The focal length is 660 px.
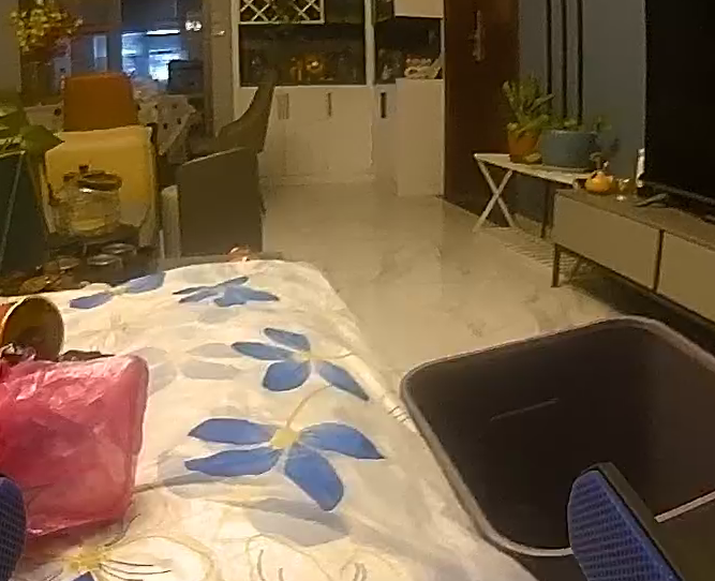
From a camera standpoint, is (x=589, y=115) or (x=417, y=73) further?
(x=417, y=73)

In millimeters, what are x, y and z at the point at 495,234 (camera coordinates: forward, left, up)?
(3335, -706, 286)

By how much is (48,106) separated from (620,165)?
2.84 m

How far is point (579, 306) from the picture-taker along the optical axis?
227.2cm

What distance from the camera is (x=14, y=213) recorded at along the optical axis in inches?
28.02

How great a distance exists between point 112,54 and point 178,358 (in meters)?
4.88

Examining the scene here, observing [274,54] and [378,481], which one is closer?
[378,481]

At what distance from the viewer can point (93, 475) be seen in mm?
279

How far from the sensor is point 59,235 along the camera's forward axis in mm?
1102

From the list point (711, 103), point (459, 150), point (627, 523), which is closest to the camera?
point (627, 523)

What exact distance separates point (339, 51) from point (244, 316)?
185.27 inches

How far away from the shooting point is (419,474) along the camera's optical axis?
355 mm

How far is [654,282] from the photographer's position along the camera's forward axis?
1.86m

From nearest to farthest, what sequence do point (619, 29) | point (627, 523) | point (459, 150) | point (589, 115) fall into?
1. point (627, 523)
2. point (619, 29)
3. point (589, 115)
4. point (459, 150)

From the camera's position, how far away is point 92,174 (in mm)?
1156

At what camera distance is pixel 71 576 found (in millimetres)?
253

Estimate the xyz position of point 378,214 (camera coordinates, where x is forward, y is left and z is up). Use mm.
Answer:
(3899, -128, 444)

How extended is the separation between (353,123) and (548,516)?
4635 millimetres

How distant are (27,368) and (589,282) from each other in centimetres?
248.0

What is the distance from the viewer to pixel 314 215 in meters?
3.84

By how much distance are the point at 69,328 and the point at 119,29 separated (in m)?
4.79

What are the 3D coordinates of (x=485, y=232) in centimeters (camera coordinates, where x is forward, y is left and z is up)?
(340.5, -66.4, 30.2)

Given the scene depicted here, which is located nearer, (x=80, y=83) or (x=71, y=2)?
(x=80, y=83)
